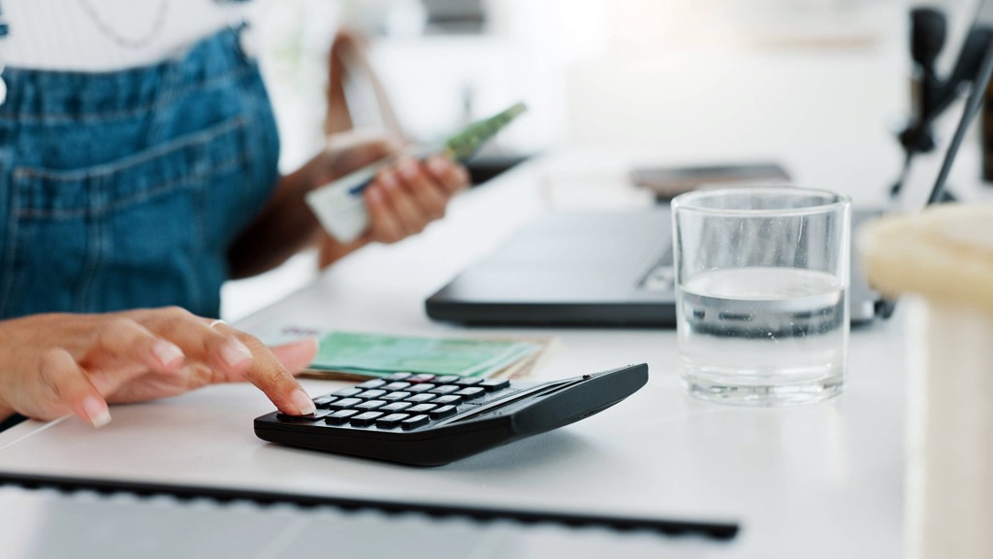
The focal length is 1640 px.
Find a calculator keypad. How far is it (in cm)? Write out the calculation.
Position in the image: (405, 401)
Edges: (286, 416), (514, 389)
Span in pixels = √((514 - 286)² + (416 - 389)²) = 230 px
Real span ≈ 10.9 cm
Depth = focal length · real span / span in pixels = 1640 · 10.9 / 230 = 77.7 cm
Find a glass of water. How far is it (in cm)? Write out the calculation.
Position in the image: (761, 292)
Edges: (757, 187), (766, 404)
Span in pixels = √((766 - 757)² + (404 - 187)²) = 217 px
Real span ≈ 10.6 cm
Depth = focal length · real span / span in pixels = 1640 · 10.6 / 217 = 80.1 cm
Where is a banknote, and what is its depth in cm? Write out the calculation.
Position in the image: (417, 355)
Edges: (318, 353), (536, 351)
Span in pixels = √((536 - 318)² + (353 - 351)²) = 218 px
Real span ≈ 12.1 cm
Depth = focal length · real span / span in pixels = 1640 · 12.1 / 218 = 91.0 cm
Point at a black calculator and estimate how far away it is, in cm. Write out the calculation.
Position in the image: (443, 413)
Edges: (258, 435), (646, 381)
Span in pixels = √((646 - 258)² + (435 - 381)²) = 392 px
Real span ≈ 18.0 cm
Depth = focal length · real span / span in pixels = 1640 · 18.0 / 392 = 75.3 cm
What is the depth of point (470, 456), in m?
0.73
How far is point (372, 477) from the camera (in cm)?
72.9
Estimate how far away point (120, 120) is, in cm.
119.2
